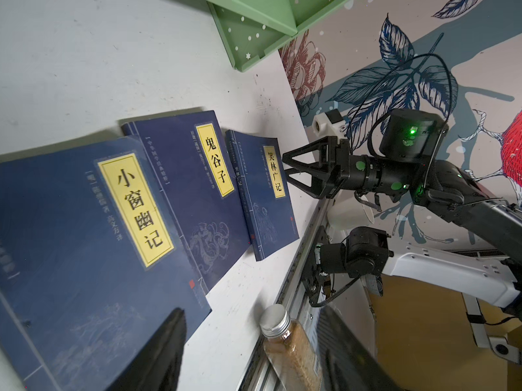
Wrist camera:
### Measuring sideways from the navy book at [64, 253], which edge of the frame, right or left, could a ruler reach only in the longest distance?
right

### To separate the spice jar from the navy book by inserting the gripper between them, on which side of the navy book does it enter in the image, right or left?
right

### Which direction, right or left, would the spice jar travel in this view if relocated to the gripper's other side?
left

